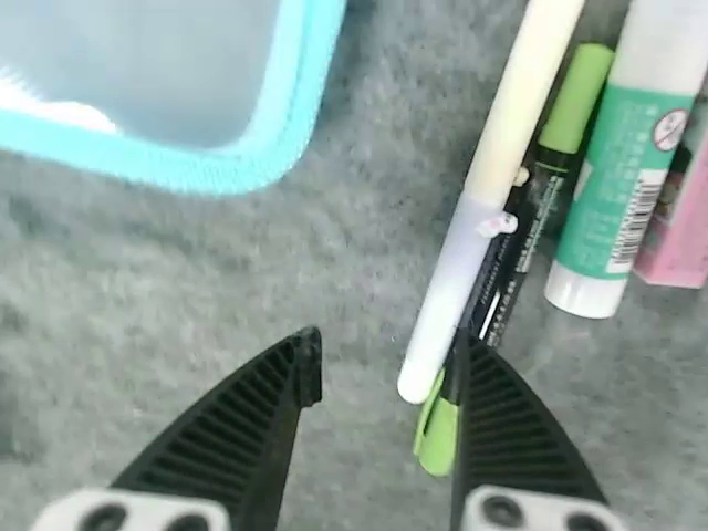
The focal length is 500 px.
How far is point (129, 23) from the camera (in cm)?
12.9
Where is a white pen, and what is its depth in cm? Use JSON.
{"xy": [549, 21], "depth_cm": 12.2}
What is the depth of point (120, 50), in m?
0.132
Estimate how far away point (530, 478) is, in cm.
8.2
